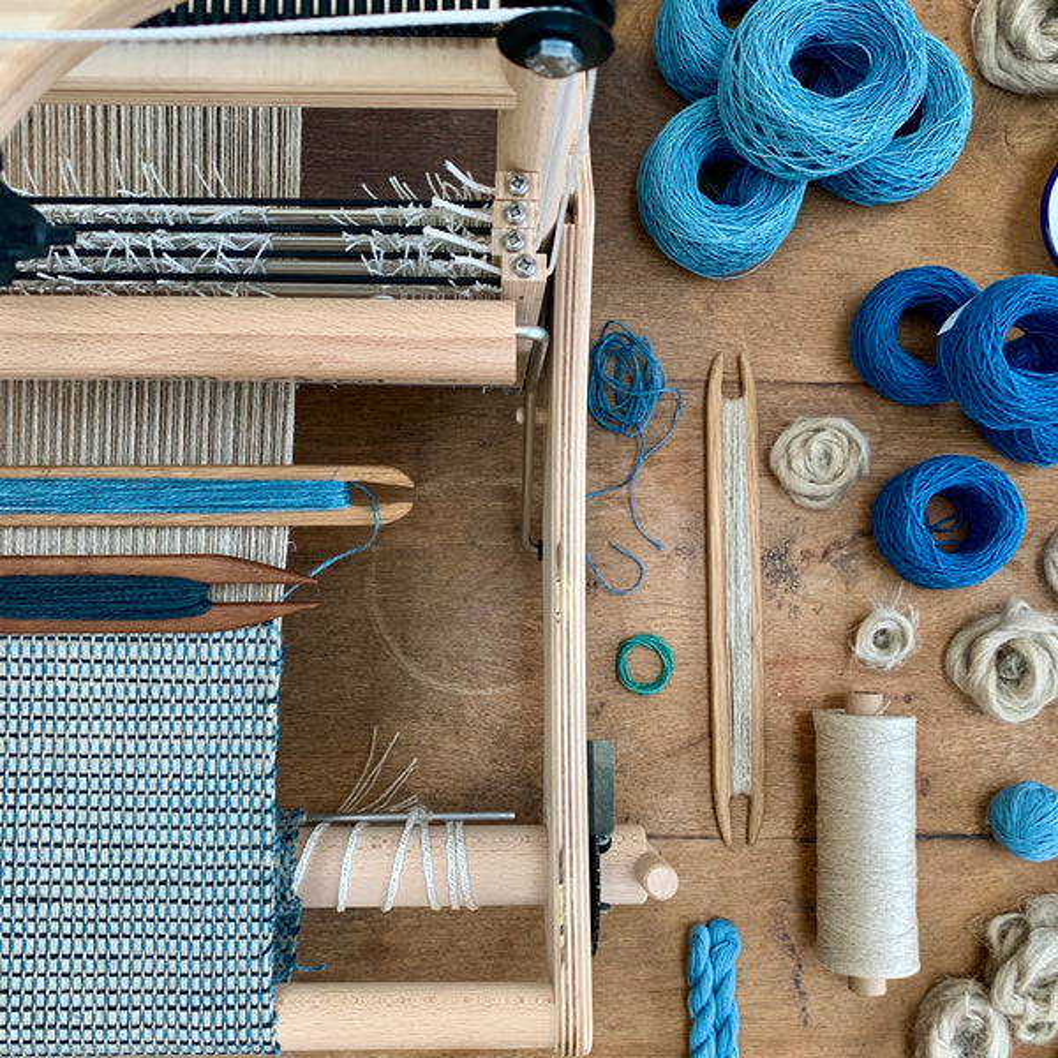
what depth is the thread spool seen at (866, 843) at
86.7 cm
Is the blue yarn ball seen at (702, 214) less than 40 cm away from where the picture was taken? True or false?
False
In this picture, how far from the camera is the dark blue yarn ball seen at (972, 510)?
90.8 cm
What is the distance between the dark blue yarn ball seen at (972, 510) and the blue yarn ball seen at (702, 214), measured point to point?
23.3 cm
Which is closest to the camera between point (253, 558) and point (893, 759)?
Point (253, 558)
